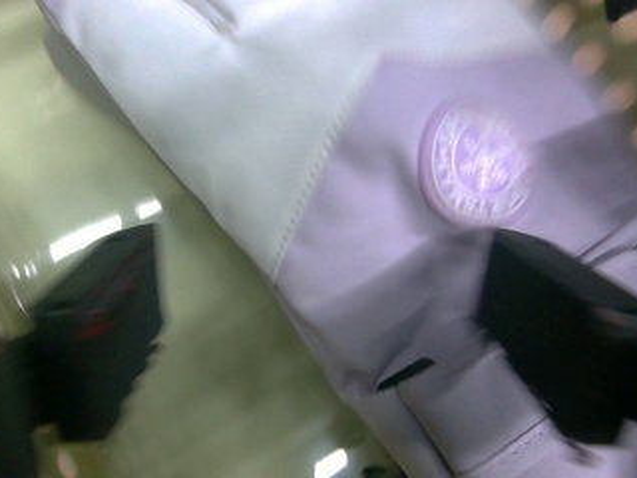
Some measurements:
### Could you check which is nearer to the camera, the spot at pixel column 307, row 226 or the spot at pixel column 82, row 419?
the spot at pixel column 82, row 419

### Less than 20 cm from the camera: is that where the spot at pixel column 395, row 333 is? Return a boolean.
true

### What's the camera depth reading for the spot at pixel column 367, row 239? [centimetres]
10.1 cm

